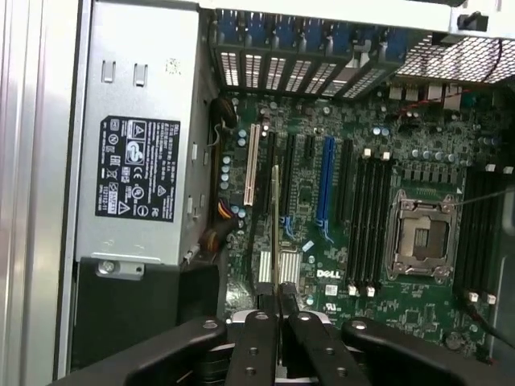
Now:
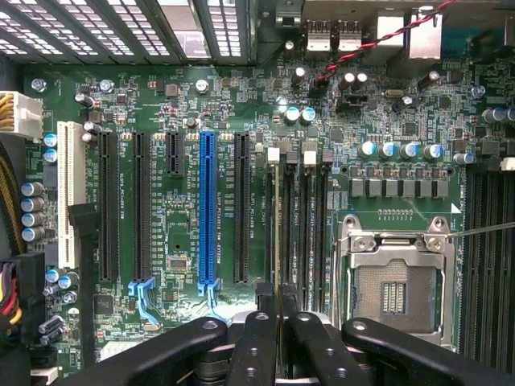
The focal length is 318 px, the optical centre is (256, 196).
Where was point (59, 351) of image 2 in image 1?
[230, 255]
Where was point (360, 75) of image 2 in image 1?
[414, 113]
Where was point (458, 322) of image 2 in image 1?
[455, 255]
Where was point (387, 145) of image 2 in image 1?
[425, 152]
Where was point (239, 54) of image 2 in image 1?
[354, 95]
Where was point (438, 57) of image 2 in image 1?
[458, 109]
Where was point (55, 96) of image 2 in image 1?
[243, 108]
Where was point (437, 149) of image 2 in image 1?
[452, 156]
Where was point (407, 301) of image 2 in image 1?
[429, 240]
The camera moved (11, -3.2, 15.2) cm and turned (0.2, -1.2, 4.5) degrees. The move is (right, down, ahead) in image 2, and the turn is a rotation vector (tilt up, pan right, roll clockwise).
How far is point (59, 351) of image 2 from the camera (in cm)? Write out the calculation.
Same point in image 1: (230, 255)
Lens distortion: small
Corrected for the turn = (230, 255) rotated by (-0.2, 1.2, -4.5) degrees = (241, 258)
Parallax in x = 241 - 59 = 182 px
Pixels from centre = 241 - 256 = -15 px
Depth = (focal length * move right - pixels from centre * move ahead) / parallax = (318 * 11 - (-15) * 15.2) / 182 = (3498 - (-228)) / 182 = 3726 / 182 = 20.5 cm
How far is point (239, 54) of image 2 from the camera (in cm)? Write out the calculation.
Same point in image 1: (354, 95)
Lens distortion: small
Corrected for the turn = (354, 95) rotated by (-0.2, 1.2, -4.5) degrees = (353, 88)
Parallax in x = 353 - 239 = 114 px
Pixels from centre = 353 - 256 = 97 px
Depth = (focal length * move right - pixels from centre * move ahead) / parallax = (318 * 11 - 97 * 15.2) / 114 = (3498 - 1474.4) / 114 = 2023.6 / 114 = 17.8 cm
